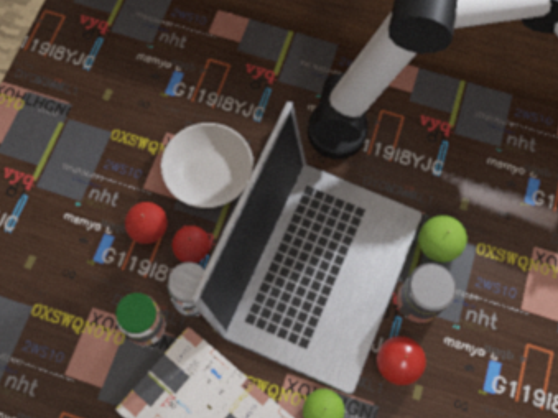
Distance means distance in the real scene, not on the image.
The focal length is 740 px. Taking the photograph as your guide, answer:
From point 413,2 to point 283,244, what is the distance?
49.7 centimetres

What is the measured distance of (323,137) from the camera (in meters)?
1.278

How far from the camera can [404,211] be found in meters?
1.292

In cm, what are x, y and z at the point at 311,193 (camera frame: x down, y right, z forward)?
(-2.7, 5.8, 129.8)

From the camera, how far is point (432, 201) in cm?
131.3

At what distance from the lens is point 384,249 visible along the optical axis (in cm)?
126.8

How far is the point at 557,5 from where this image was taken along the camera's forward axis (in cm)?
105.8

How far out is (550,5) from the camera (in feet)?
3.482

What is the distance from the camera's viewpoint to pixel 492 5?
986 millimetres

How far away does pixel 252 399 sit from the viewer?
3.800ft

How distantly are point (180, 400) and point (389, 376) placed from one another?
0.326 metres

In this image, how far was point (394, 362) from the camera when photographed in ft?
3.778

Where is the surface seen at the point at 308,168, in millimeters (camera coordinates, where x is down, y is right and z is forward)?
(-71, 53, 1314)

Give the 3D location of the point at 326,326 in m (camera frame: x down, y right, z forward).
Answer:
(0.192, 0.079, 1.221)
